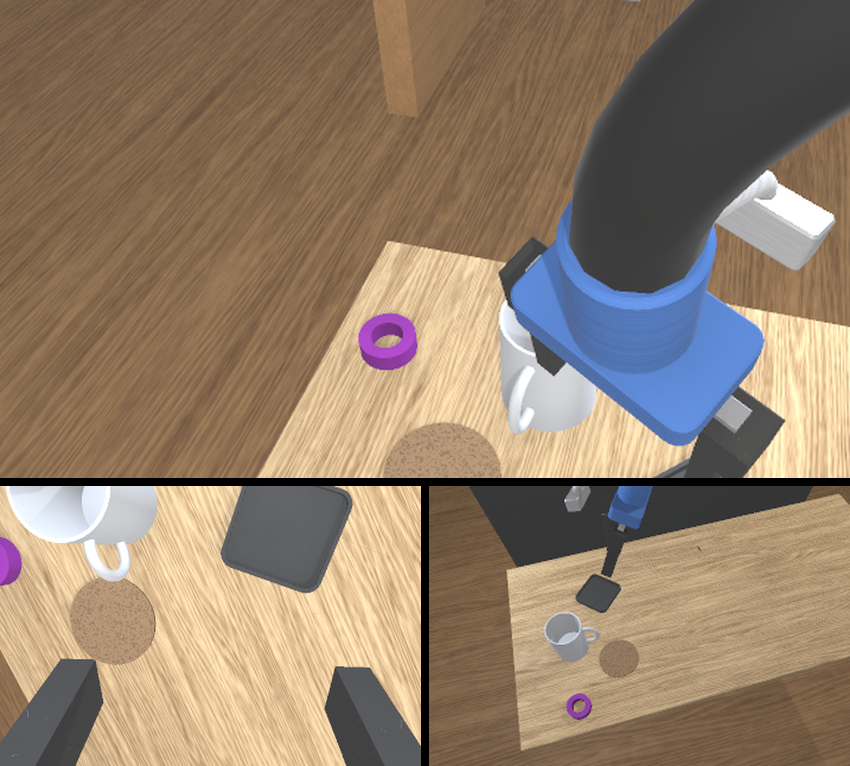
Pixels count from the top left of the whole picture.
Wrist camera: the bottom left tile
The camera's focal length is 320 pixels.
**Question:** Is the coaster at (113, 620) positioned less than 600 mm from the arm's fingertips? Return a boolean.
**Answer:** True

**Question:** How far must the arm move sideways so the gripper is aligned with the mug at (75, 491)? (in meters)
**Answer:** 0.147 m to the left.

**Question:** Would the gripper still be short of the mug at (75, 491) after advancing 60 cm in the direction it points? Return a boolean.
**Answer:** False

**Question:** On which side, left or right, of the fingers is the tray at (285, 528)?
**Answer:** Right.

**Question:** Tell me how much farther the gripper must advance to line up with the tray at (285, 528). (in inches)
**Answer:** 8.4 in.

